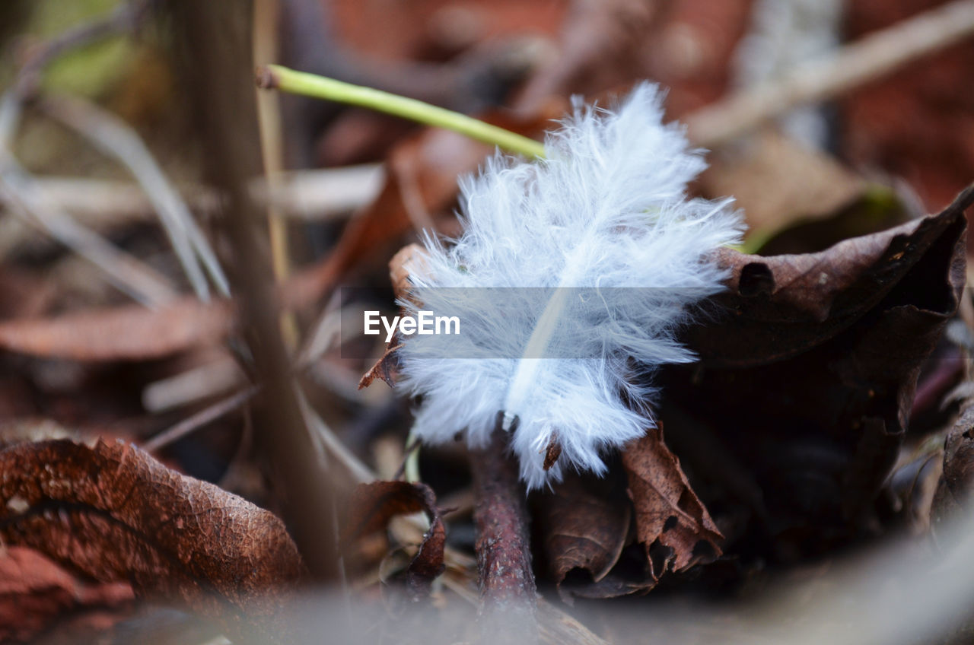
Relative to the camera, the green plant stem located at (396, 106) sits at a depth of 91 mm.
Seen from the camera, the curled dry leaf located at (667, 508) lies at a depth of 75 mm.
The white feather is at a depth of 80 mm.
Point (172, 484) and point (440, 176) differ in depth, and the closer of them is point (172, 484).
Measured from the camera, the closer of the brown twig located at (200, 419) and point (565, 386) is point (565, 386).
